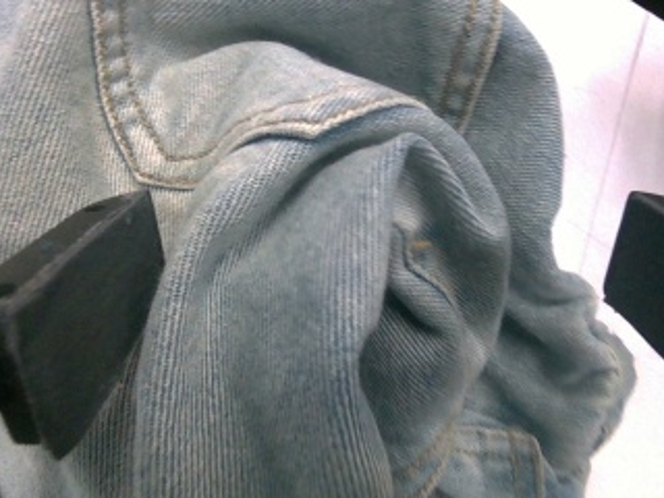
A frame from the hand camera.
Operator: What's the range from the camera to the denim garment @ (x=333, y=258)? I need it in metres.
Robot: 0.070 m.
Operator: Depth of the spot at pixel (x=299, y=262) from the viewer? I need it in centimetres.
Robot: 7.3 cm.
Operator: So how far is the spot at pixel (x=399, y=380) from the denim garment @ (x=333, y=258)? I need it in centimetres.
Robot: 3.8 cm.
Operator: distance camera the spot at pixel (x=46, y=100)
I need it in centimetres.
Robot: 9.4 cm.
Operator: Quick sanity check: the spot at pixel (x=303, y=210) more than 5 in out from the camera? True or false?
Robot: False.
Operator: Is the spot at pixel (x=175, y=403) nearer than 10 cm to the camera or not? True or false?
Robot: True.
